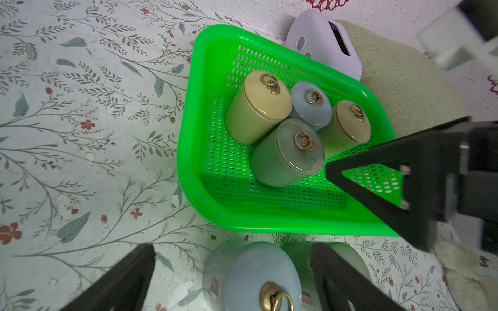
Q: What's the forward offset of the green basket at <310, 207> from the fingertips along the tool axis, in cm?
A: 17.0
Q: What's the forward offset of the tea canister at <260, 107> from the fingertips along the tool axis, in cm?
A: 16.8
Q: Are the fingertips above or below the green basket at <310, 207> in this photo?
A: below
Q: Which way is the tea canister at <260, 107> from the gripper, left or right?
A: right
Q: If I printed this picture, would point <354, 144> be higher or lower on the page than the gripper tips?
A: higher
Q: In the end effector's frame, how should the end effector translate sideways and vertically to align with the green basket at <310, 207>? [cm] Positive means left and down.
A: -12.9, 12.9
